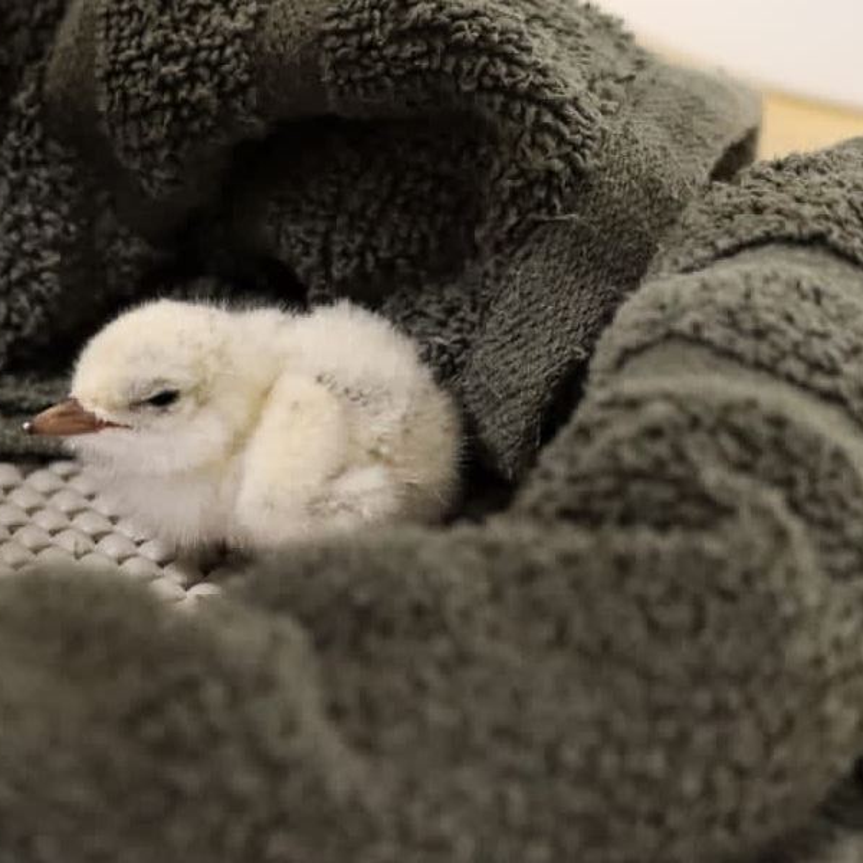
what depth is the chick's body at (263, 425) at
About 40.9 cm.
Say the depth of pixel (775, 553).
About 30.9 cm.
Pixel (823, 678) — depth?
About 30.9 cm.
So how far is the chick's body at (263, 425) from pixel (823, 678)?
About 12.8 cm.
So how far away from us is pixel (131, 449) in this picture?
About 41.4 cm.
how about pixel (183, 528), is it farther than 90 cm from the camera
Nope.
